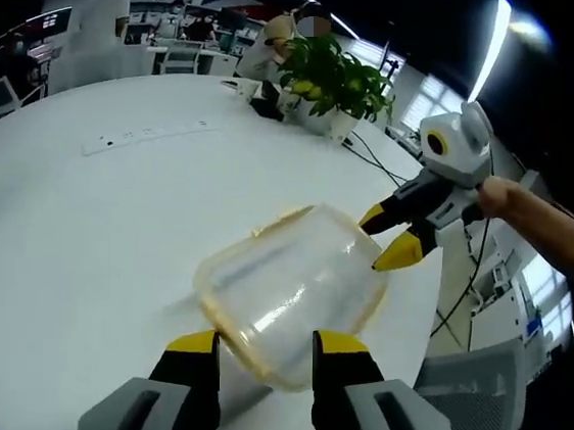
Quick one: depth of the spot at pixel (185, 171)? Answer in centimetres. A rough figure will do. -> About 29 centimetres
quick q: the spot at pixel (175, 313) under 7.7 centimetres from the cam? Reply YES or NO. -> NO
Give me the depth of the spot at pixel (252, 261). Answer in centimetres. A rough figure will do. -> About 18 centimetres
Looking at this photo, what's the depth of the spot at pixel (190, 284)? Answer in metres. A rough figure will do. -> About 0.18 metres
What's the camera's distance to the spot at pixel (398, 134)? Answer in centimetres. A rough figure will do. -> About 260 centimetres
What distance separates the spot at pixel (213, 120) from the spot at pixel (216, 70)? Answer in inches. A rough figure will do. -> About 112 inches
